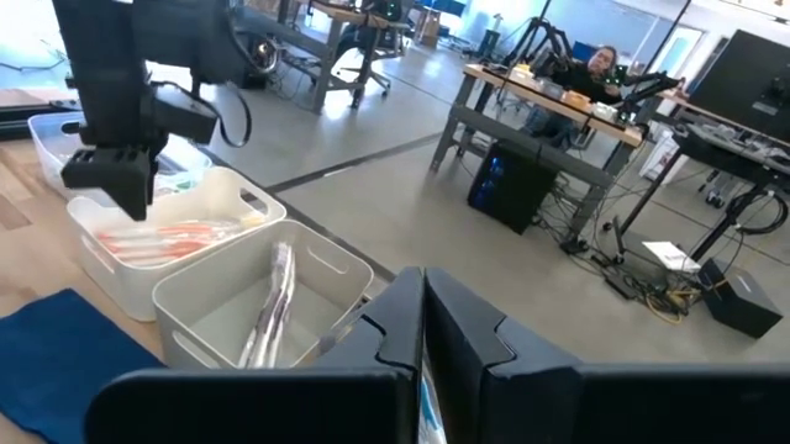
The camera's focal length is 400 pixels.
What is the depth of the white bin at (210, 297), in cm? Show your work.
True span ~ 21.3 cm
Opposite edges: (164, 350), (357, 259)
Span in pixels = sqrt((357 - 164)**2 + (350 - 259)**2) = 213 px
Distance = focal length * true span / span in pixels = 400 * 21.3 / 213 = 40.0 cm
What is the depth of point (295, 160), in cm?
262.1
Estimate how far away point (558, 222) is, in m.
2.962
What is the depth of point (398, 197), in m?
2.665
